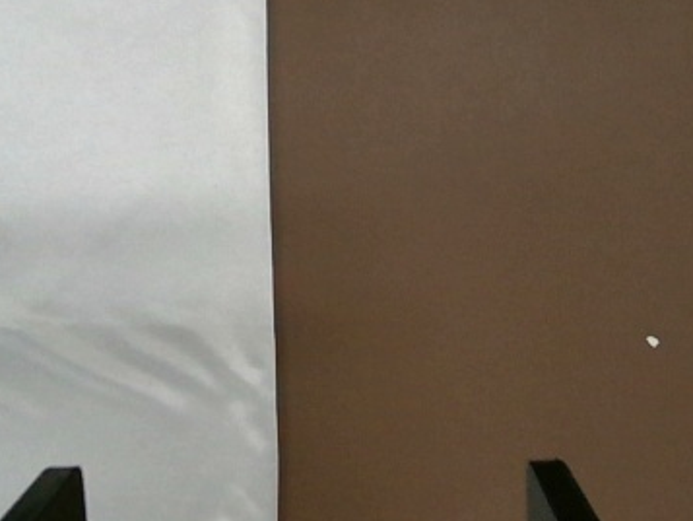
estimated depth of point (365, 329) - 60 centimetres
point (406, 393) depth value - 61 centimetres
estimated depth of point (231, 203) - 58 centimetres
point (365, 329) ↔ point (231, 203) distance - 14 centimetres
